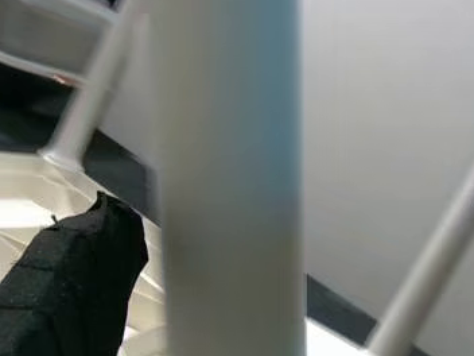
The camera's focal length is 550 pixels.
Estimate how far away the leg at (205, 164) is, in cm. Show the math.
Real size ≈ 2.6 cm
Endpoints: (153, 165), (300, 163)
Size in pixels = √((300 - 153)² + (165 - 163)²) = 147 px
Distance from the camera = focal length × real size / size in pixels = 550 × 2.6 / 147 = 9.7 cm
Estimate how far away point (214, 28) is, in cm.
8.6
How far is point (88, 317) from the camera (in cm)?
7.6
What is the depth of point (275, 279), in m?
0.095
